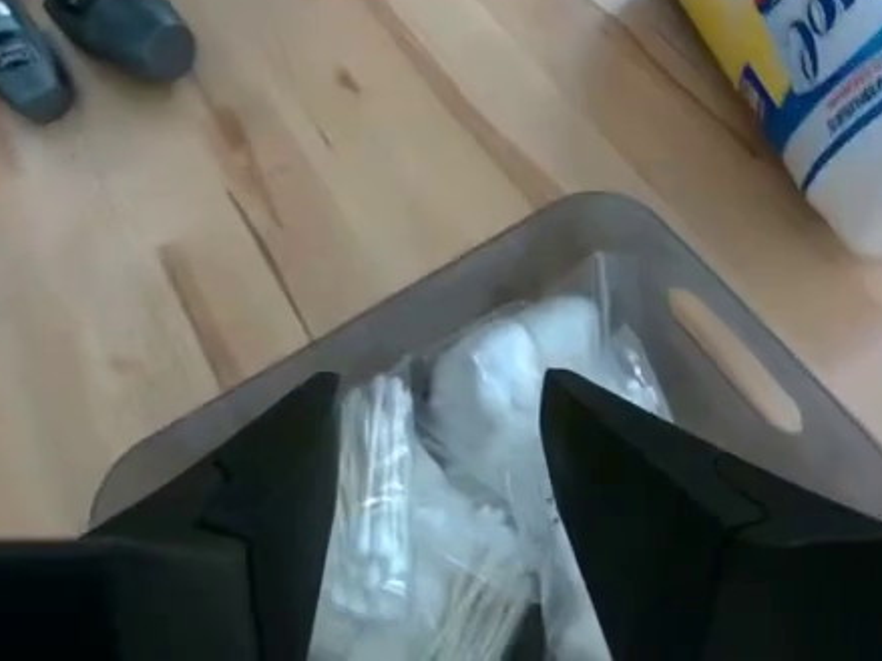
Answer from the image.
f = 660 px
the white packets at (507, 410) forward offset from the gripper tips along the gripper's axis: 0.098m
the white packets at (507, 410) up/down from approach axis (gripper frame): 0.058m down
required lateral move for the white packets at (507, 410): right
